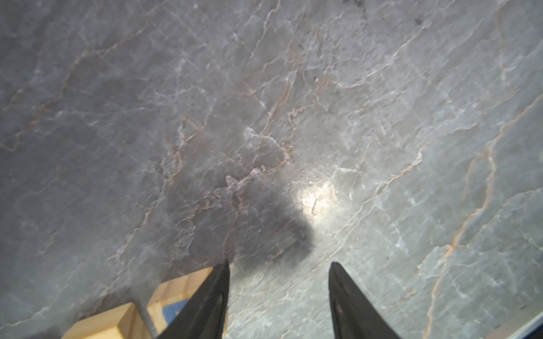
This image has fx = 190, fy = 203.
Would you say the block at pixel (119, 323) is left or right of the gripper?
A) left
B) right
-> A
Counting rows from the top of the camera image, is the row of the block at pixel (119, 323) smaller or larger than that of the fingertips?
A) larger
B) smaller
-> A
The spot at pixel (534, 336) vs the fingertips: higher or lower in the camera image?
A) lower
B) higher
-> A
